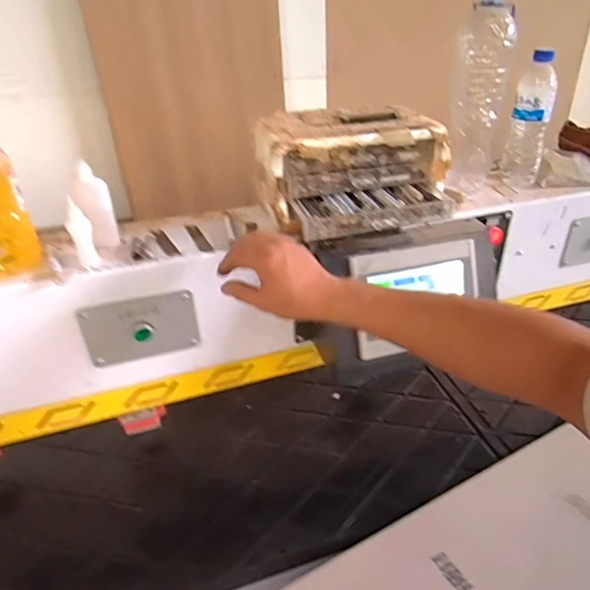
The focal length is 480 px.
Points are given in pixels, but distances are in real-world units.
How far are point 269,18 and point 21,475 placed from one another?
1481 millimetres

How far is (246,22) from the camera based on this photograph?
1.586 metres

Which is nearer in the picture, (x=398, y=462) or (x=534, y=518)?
(x=534, y=518)

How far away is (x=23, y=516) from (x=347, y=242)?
2.476ft

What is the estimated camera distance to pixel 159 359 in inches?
29.12

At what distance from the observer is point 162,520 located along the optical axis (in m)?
0.857

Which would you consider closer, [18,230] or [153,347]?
[18,230]

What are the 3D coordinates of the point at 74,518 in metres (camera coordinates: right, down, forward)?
(-0.383, 0.392, 0.878)

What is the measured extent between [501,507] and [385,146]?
2.067 ft

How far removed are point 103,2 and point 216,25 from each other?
1.059 ft

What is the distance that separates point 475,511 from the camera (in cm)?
80.6

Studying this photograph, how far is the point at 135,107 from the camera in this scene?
1609 millimetres

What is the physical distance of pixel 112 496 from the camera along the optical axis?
898 mm

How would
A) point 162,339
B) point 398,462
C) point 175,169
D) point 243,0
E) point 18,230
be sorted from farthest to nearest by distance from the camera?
1. point 175,169
2. point 243,0
3. point 398,462
4. point 162,339
5. point 18,230

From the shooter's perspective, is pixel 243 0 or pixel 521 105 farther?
pixel 243 0

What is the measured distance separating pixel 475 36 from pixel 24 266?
28.46 inches

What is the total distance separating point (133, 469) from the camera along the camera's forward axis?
3.108 ft

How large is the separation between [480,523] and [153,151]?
147.1 centimetres

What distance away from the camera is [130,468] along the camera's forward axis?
953 mm

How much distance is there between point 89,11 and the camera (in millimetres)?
1477

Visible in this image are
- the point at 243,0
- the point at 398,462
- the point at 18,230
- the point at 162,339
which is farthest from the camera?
the point at 243,0

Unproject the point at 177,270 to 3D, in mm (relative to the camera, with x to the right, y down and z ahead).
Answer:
(-159, -34, 672)

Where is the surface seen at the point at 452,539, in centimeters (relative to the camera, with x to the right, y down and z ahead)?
(25.7, 39.7, 76.8)
